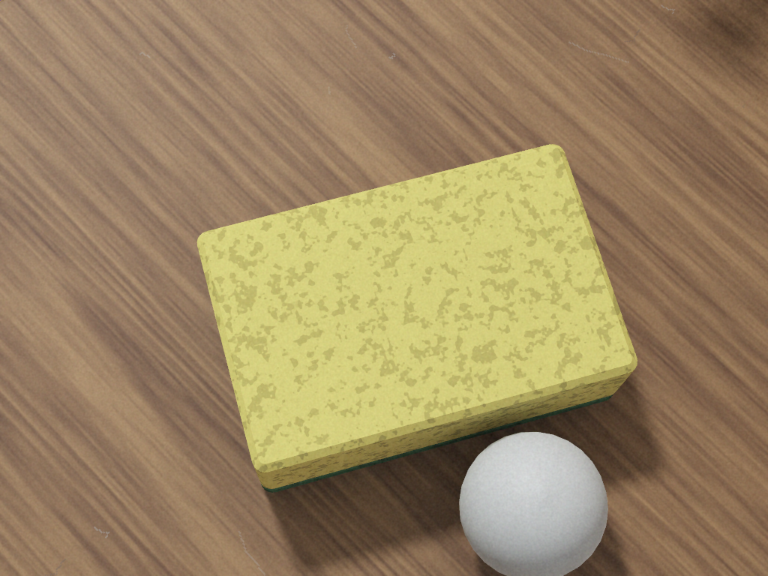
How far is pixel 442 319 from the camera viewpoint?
37.3 centimetres

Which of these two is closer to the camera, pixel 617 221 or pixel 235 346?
pixel 235 346

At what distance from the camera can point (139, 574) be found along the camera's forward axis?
38.7cm

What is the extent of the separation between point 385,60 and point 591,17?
7.4cm

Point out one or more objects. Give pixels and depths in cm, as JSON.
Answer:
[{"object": "sponge", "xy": [414, 316], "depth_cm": 37.3}]

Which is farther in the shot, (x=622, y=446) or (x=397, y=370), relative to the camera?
(x=622, y=446)

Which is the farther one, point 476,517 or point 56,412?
point 56,412

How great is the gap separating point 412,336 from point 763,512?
12.4cm

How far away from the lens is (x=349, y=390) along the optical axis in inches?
14.40

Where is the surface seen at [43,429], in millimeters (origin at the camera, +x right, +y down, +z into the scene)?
(-105, 44, 400)

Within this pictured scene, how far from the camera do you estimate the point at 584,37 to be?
1.464 feet

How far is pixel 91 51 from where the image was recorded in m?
0.44

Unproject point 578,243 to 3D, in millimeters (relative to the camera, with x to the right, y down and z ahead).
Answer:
(57, -13, 381)

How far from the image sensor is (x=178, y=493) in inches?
15.54

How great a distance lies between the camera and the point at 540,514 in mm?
353

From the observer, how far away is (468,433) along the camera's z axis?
1.287 ft

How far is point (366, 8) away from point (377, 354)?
0.14 meters

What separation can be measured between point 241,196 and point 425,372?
98 mm
